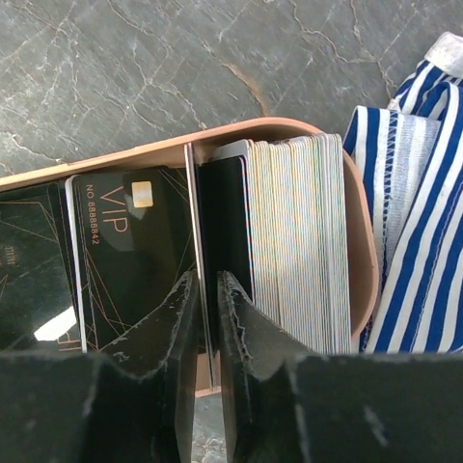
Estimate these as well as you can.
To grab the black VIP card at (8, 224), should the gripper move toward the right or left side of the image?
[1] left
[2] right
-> [1] left
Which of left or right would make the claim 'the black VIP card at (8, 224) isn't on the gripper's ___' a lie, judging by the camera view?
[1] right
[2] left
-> [2] left
